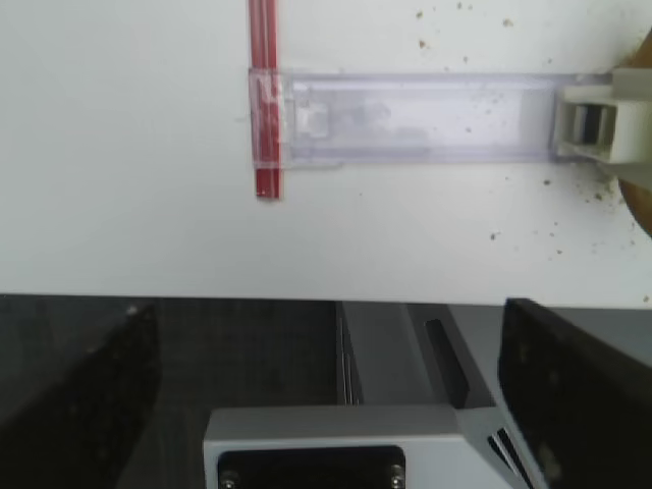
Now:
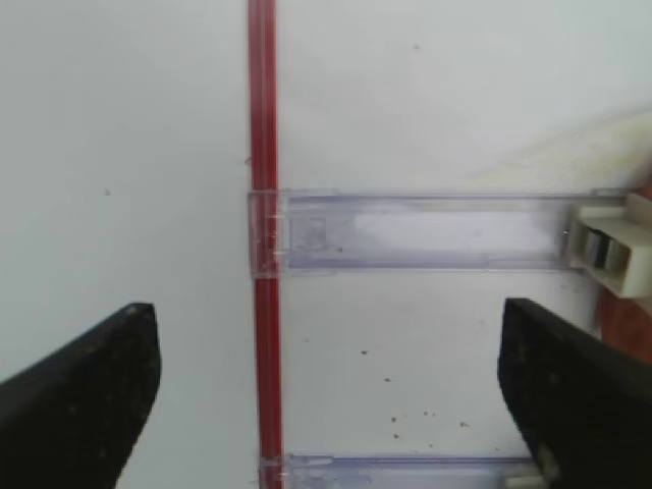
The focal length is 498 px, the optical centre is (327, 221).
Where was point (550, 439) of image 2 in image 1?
on the gripper
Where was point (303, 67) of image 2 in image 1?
out of view
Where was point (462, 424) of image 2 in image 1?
[502, 22]
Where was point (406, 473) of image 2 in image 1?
[430, 103]
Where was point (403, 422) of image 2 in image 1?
[429, 20]
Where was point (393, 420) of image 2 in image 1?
[416, 17]
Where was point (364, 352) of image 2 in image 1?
out of view
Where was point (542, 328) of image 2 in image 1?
on the gripper
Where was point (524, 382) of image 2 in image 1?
on the gripper
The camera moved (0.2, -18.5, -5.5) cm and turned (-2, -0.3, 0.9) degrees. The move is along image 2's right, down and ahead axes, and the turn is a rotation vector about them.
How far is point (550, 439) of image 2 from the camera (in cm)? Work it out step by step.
In image 1: it moves with the camera, so can't triangulate
Depth ~ 8.4 cm
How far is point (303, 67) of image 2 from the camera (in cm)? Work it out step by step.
In image 1: out of view, so can't triangulate
Depth ~ 19.4 cm
